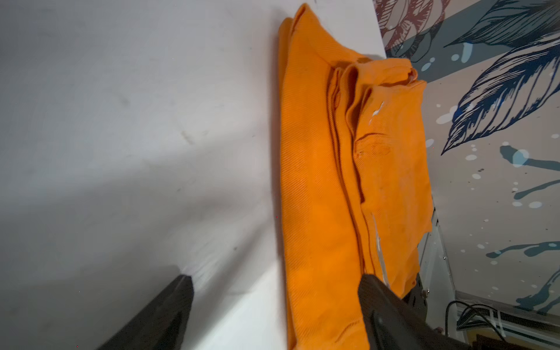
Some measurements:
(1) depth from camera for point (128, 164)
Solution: ~8.4 centimetres
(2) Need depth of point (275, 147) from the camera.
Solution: ~13.9 centimetres
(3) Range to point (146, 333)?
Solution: ~6.3 centimetres
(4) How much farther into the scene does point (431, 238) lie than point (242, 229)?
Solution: ~26.5 centimetres
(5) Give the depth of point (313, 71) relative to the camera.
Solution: ~14.3 centimetres
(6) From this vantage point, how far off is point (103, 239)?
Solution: ~7.7 centimetres
